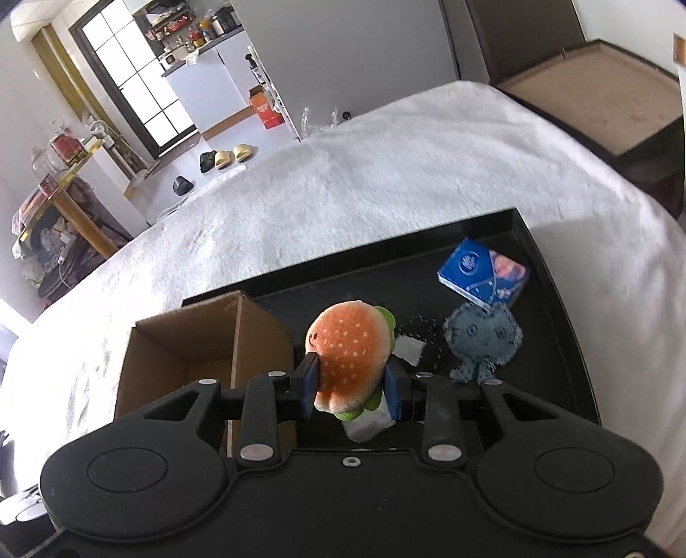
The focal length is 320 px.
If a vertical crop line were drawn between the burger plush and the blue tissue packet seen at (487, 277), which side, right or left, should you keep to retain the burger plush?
Left

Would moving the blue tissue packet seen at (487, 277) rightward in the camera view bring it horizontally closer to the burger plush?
No

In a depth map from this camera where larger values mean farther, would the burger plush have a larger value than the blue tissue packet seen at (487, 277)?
No

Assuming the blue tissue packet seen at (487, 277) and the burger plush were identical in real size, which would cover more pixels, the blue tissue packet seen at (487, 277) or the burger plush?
The burger plush

